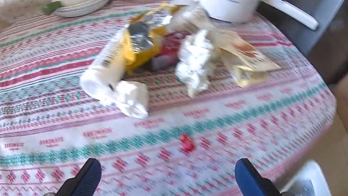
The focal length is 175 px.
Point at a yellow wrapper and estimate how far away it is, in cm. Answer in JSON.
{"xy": [141, 43], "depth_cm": 21.1}
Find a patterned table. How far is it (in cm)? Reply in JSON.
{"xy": [203, 116], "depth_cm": 25.5}
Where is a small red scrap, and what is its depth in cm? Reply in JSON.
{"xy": [187, 143], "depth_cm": 23.1}
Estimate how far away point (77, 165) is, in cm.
19.5
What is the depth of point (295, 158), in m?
0.238
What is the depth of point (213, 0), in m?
0.330
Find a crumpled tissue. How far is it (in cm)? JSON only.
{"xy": [132, 97], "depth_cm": 21.2}
